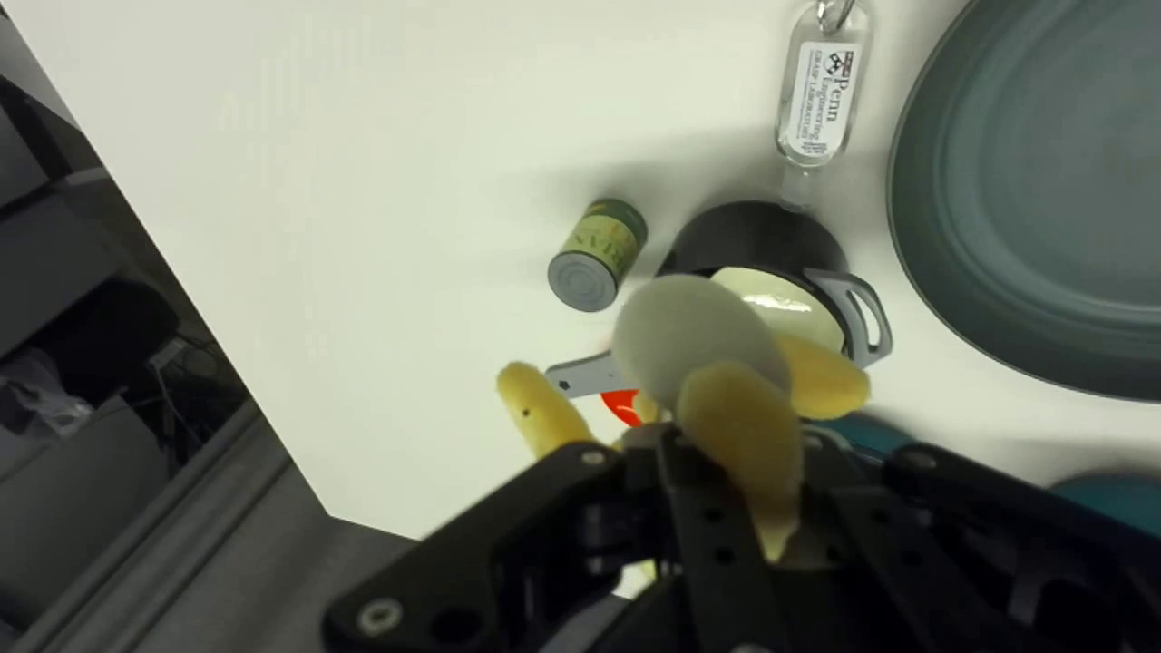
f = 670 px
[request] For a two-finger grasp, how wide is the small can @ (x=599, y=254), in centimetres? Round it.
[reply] 4
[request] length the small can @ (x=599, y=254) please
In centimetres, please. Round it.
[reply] 7
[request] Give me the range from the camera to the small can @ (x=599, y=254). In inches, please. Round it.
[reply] 15
